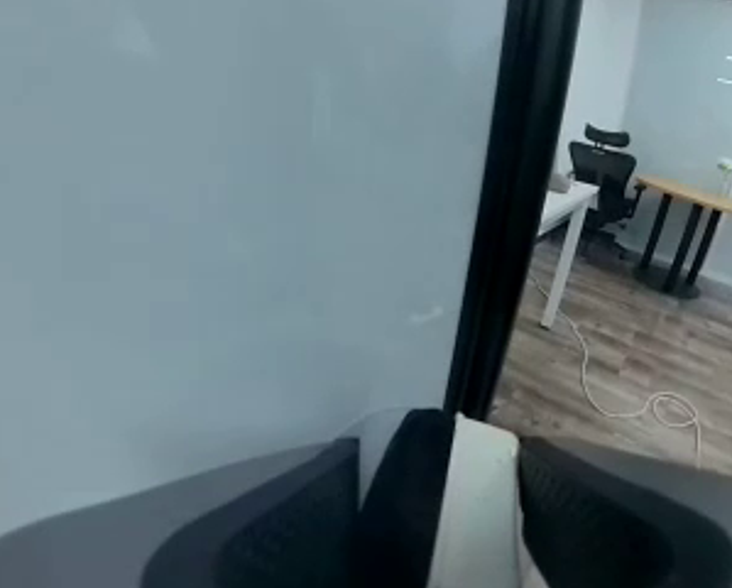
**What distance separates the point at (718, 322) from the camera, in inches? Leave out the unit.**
68.9

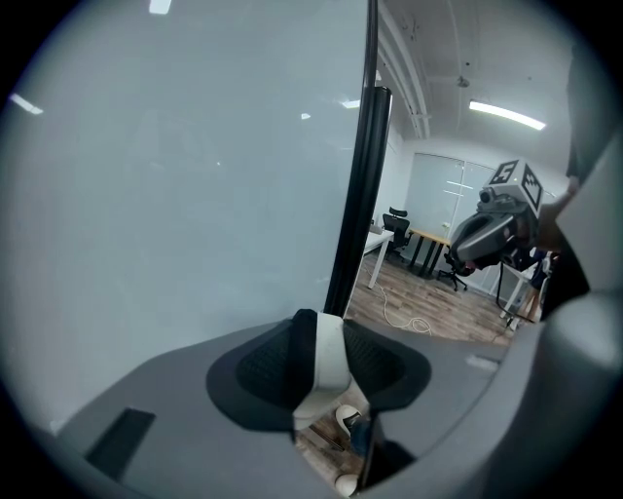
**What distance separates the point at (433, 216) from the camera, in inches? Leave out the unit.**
89.9

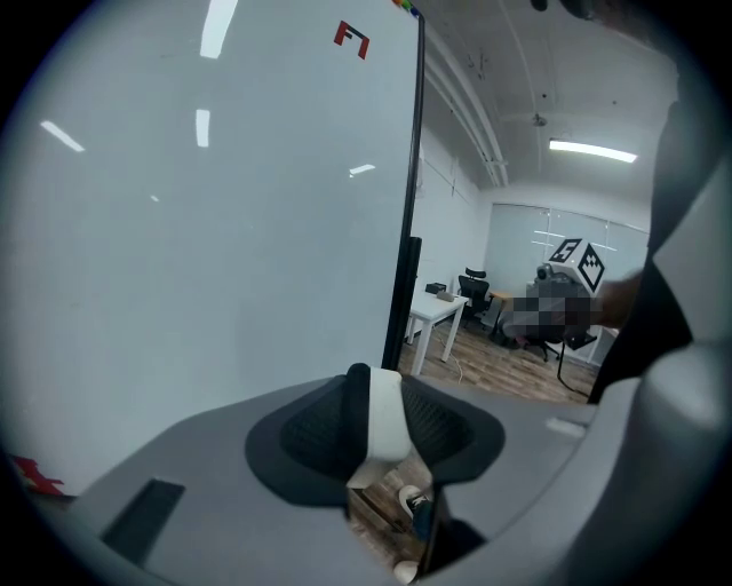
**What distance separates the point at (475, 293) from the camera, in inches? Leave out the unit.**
95.3

